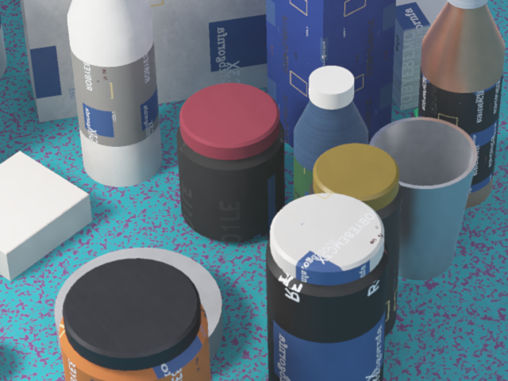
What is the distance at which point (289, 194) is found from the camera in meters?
1.347

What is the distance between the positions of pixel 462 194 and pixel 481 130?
0.250ft

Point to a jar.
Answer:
(231, 162)

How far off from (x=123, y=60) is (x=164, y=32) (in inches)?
4.33

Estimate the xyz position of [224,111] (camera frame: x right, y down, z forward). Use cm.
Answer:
(-2.1, -5.5, 127.2)

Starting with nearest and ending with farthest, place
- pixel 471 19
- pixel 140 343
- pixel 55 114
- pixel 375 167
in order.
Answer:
1. pixel 140 343
2. pixel 375 167
3. pixel 471 19
4. pixel 55 114

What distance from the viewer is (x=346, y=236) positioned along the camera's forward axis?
1.096 meters

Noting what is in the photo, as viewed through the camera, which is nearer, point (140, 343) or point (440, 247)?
point (140, 343)

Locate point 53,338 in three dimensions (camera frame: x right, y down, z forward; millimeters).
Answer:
(-138, 102, 1245)

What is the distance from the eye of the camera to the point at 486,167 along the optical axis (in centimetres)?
131.6

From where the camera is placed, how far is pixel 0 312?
4.147ft

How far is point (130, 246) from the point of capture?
51.57 inches

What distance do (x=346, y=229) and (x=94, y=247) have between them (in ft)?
0.890

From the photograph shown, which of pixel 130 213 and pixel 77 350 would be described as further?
pixel 130 213

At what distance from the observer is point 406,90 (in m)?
1.402

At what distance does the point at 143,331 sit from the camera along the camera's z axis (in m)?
1.059

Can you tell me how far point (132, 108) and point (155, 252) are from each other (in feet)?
0.367

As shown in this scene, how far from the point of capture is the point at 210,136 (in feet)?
4.109
